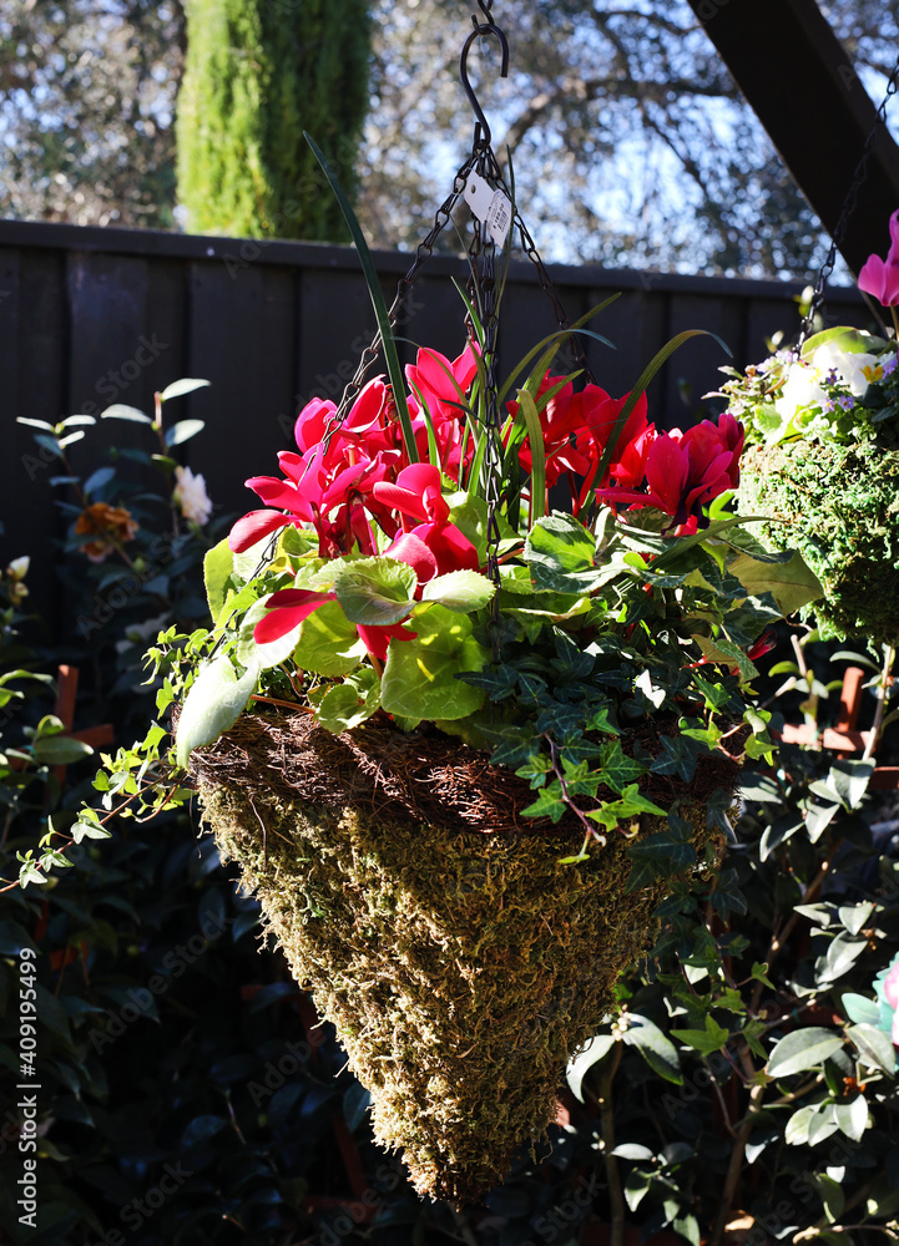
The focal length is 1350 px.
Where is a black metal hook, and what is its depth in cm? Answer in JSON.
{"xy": [464, 72], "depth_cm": 85.5}
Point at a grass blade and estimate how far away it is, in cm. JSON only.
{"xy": [375, 300], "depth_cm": 87.3}
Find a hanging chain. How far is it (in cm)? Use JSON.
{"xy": [489, 355], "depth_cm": 81.9}
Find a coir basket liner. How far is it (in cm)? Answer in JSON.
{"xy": [432, 923], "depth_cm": 81.8}
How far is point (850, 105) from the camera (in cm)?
127.2
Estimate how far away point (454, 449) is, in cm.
92.1
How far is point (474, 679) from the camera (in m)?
0.777
